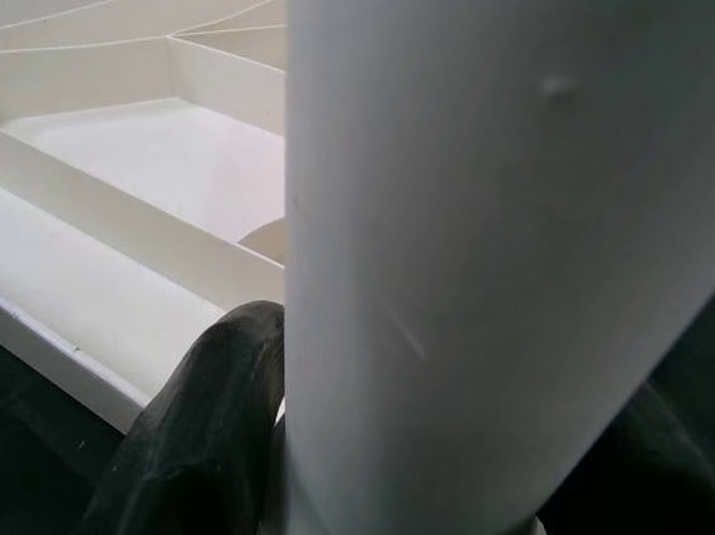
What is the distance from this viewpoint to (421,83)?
4.5 centimetres

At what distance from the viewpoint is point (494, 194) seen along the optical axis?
0.04m

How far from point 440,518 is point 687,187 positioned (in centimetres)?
4.2

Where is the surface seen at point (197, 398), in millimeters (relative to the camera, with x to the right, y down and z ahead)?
(-19, 16, 61)

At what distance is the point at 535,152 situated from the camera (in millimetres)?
43

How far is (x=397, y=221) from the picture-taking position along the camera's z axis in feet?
0.17

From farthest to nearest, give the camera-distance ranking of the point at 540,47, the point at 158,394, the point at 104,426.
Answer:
the point at 104,426 → the point at 158,394 → the point at 540,47

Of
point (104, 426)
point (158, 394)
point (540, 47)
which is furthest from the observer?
point (104, 426)

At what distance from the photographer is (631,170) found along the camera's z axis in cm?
4.4

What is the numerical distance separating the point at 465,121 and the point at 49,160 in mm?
180

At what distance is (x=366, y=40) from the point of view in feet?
0.15

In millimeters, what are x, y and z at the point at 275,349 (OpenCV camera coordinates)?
(-12, 12, 73)

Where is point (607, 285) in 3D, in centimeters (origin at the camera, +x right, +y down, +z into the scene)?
(2.4, 0.2, 5.0)

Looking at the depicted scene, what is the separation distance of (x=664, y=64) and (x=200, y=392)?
58 mm

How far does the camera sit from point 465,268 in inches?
1.94

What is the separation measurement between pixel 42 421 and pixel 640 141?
0.15m

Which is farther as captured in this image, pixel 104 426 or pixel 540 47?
pixel 104 426

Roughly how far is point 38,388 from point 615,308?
15.1cm

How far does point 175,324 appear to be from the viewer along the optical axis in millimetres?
150

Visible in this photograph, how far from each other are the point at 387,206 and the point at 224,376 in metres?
0.03

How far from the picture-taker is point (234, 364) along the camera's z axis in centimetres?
6.5

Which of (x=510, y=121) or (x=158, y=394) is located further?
(x=158, y=394)
